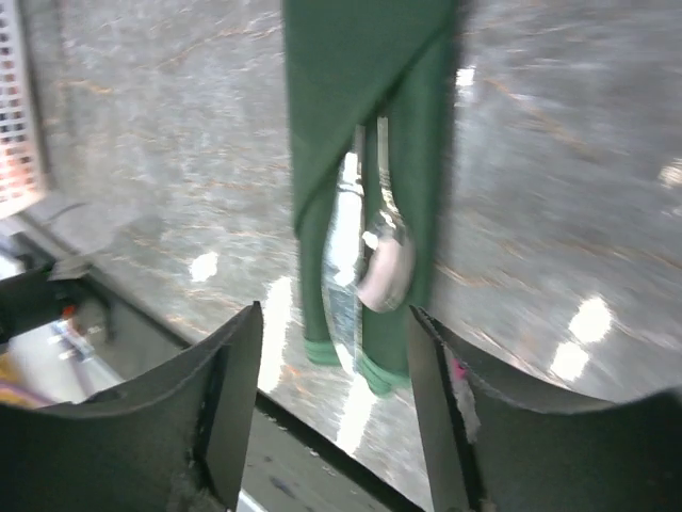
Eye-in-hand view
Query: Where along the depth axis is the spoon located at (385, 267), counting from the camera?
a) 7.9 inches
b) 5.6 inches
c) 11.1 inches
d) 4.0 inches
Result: a
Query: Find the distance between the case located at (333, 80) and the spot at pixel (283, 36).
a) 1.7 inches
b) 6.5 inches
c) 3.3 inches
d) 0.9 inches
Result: a
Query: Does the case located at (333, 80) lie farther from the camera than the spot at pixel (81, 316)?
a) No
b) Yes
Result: a
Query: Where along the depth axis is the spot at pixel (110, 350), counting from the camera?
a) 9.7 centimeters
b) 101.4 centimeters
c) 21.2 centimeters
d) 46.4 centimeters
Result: d
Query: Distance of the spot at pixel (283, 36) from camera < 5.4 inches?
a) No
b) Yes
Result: a
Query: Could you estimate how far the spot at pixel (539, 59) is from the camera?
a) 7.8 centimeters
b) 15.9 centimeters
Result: b
